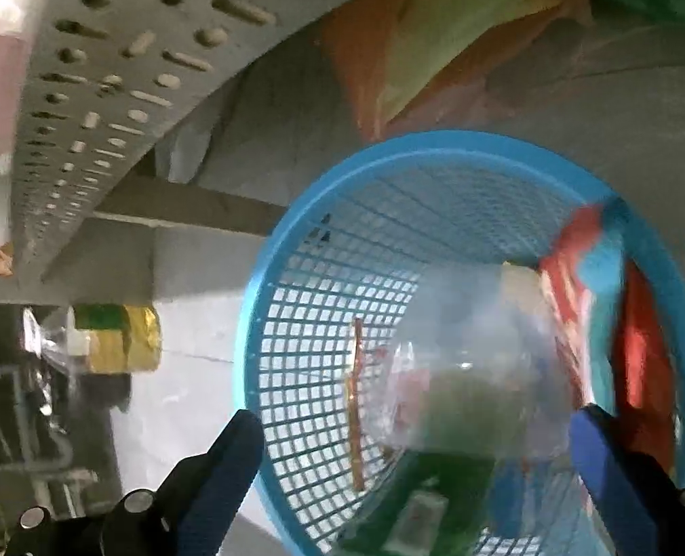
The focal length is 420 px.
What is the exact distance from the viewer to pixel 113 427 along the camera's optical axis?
124.7cm

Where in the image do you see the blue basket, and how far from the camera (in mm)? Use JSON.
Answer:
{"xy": [298, 238], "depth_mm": 242}

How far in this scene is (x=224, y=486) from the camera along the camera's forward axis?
8.3 cm

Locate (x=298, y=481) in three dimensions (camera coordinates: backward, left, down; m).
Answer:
(-0.244, 0.033, 0.128)

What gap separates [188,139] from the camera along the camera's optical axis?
0.74m

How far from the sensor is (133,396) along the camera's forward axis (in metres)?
1.04

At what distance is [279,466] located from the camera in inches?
9.65

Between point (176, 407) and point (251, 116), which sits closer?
point (251, 116)

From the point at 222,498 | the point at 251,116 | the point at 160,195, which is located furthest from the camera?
the point at 251,116

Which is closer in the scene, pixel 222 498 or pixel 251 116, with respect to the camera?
pixel 222 498

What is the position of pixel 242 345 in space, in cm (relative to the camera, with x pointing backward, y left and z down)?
(-26.7, 6.7, 4.3)

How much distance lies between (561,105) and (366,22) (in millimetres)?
181

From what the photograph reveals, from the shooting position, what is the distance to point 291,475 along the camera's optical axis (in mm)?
233

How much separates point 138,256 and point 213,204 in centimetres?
63.3

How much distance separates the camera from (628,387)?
0.298ft

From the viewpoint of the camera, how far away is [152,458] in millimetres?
960

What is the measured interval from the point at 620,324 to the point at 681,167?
0.831ft

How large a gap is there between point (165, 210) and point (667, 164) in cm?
43.9
